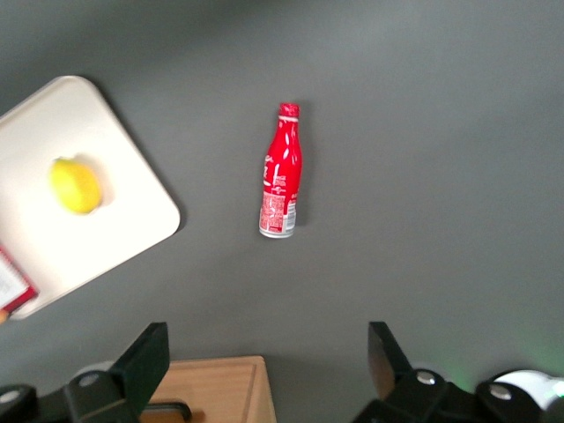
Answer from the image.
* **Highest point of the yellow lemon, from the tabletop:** 50 millimetres
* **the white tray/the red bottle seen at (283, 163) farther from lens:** the white tray
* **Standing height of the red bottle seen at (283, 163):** 57 millimetres
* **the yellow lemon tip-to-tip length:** 83 millimetres
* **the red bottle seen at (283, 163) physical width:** 48 millimetres
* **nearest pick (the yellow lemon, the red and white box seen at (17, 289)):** the yellow lemon
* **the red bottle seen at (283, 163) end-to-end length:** 179 millimetres
